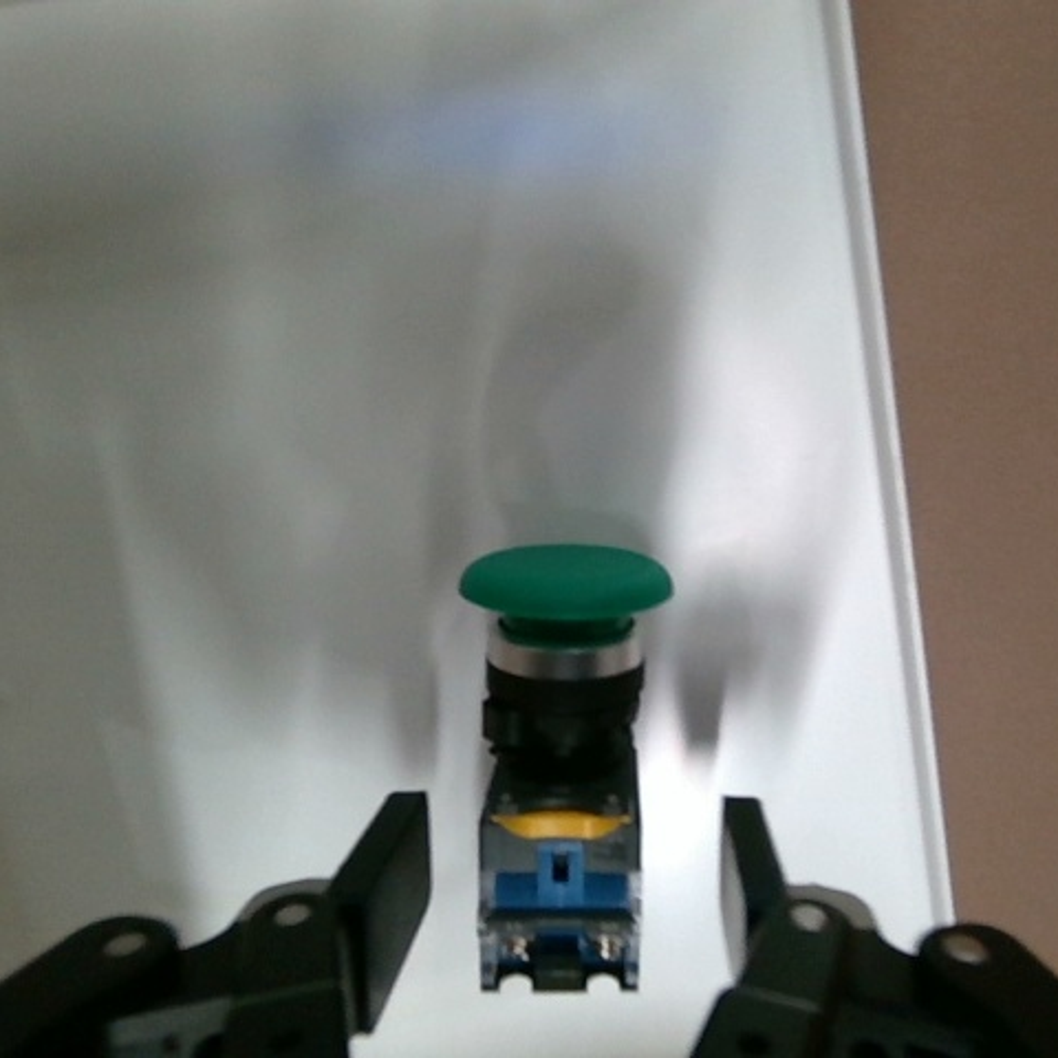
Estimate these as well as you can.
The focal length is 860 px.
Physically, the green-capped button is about 3.7 centimetres in length.
